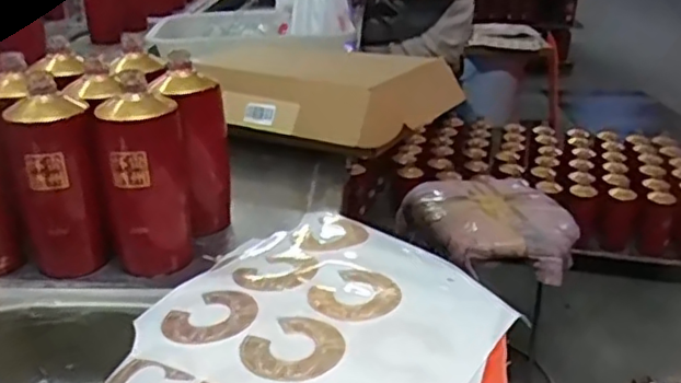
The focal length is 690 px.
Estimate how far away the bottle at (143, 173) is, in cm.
69.5
